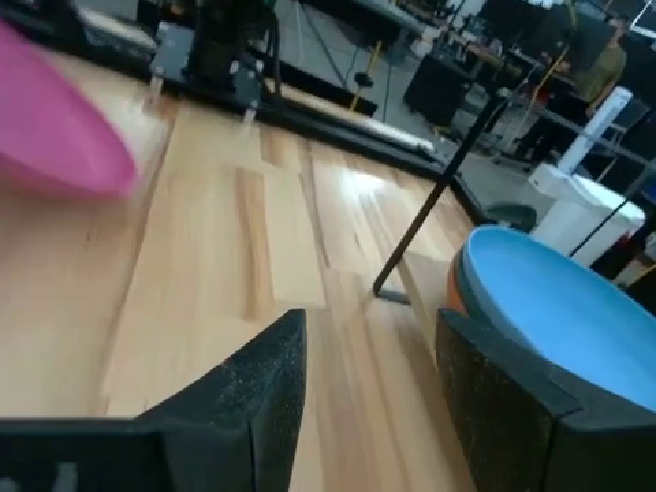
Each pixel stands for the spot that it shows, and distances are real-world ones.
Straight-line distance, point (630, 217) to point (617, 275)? I'd say 52.7 centimetres.
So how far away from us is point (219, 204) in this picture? The camera is 37.4 centimetres from point (219, 204).
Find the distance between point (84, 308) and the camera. Estimated at 24.2 centimetres.
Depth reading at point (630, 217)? 228.7 centimetres or so.
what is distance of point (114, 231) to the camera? It's about 29.8 centimetres away.
